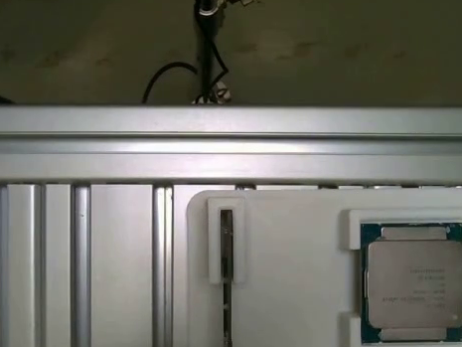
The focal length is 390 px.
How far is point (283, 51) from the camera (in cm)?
106.5
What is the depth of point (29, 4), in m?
1.07
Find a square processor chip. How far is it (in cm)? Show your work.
Position in the image: (414, 280)
Endpoints: (413, 224), (414, 341)
Apparent size = √((414 − 413)² + (341 − 224)²) = 117 px
Real size ≈ 5.1 cm
Distance from the camera = focal length × real size / apparent size = 390 × 5.1 / 117 = 17.0 cm
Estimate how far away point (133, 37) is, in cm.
106.4
